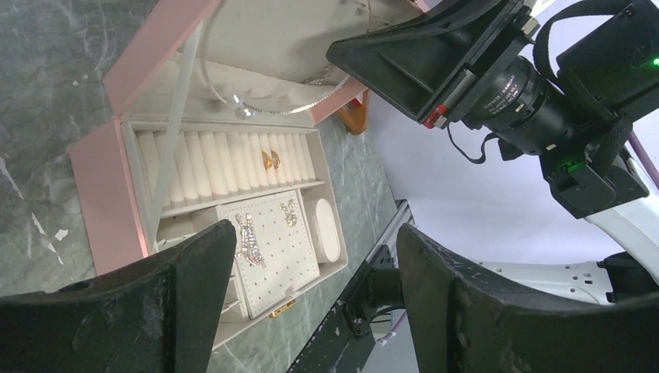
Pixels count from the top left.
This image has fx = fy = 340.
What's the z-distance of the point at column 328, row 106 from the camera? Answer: 0.386 metres.
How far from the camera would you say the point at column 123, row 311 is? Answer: 0.068 metres.
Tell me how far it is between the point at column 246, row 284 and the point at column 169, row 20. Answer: 0.196 metres.
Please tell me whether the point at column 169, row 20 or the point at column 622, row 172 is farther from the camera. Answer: The point at column 622, row 172.
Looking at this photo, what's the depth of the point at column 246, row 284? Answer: 0.275 metres.
